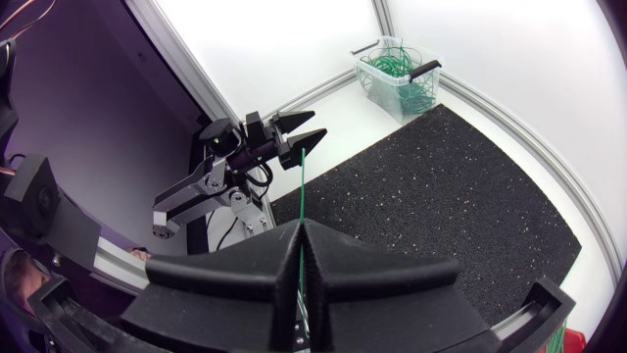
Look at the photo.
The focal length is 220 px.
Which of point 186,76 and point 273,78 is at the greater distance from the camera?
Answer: point 273,78
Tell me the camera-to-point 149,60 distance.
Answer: 190.7 centimetres
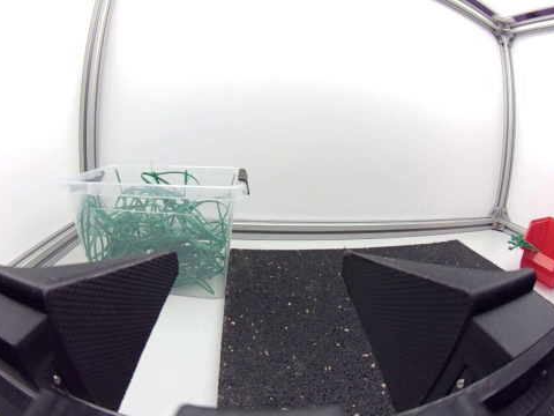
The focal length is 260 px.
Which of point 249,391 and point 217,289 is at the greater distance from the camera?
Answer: point 217,289
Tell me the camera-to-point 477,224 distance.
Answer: 72.3 centimetres
